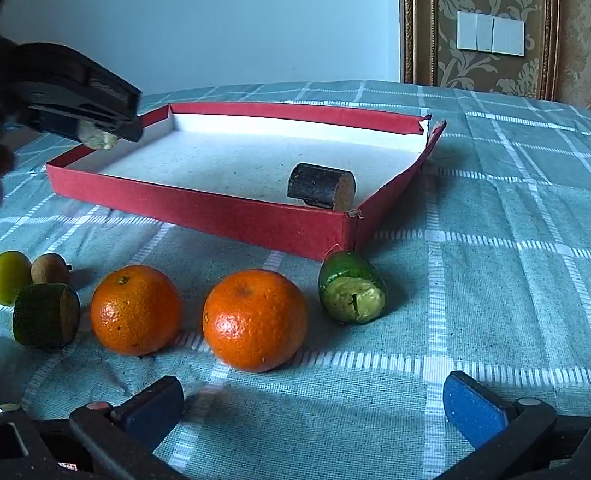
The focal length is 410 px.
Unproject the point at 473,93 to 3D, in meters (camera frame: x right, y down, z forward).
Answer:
(0.282, -0.243, 0.587)

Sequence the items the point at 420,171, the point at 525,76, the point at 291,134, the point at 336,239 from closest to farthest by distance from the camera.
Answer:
the point at 336,239, the point at 420,171, the point at 291,134, the point at 525,76

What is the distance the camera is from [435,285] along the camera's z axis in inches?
7.97

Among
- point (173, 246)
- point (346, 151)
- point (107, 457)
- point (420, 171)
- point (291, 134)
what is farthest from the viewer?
point (291, 134)

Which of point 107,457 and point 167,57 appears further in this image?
point 167,57

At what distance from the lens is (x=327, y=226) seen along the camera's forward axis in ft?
0.694

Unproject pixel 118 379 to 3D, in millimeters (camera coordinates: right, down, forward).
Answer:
(-82, 62, 166)

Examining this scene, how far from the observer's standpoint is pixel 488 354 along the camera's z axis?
0.160m

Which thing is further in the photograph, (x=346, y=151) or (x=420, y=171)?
(x=346, y=151)

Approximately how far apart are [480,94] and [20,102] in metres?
0.620

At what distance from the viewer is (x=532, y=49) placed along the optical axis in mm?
781

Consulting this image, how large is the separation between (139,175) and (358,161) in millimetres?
200

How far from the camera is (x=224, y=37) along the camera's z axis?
85.4 centimetres

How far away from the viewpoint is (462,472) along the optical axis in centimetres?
5.8

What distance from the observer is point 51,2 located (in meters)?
0.763

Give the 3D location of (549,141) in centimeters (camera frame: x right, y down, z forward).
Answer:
(29.4, -12.4, 40.3)

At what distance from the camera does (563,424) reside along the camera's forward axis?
7.2 centimetres

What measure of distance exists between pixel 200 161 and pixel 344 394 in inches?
11.05

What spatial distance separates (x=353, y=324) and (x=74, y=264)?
0.194 meters

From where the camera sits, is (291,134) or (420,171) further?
(291,134)

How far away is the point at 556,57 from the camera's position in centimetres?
78.4

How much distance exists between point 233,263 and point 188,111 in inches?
11.83

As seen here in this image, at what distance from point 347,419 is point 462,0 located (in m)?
0.912
